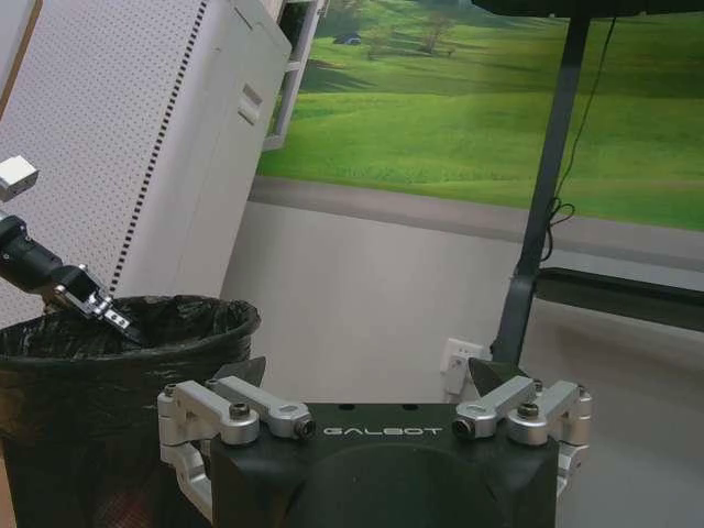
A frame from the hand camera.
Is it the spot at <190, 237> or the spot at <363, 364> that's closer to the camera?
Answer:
The spot at <190, 237>.
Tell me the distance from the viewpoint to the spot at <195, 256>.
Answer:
93.3 cm.
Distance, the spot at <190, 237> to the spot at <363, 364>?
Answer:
52.0 cm.
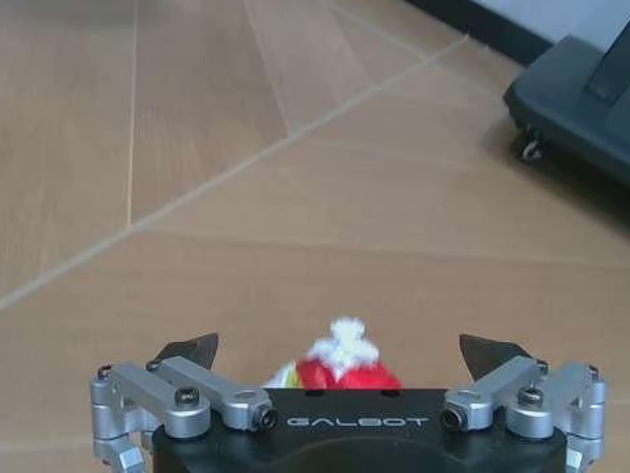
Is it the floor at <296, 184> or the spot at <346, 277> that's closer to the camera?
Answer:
The spot at <346, 277>.
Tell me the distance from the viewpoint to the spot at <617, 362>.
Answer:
39.6 cm.
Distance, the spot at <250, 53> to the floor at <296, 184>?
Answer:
23.6 cm.
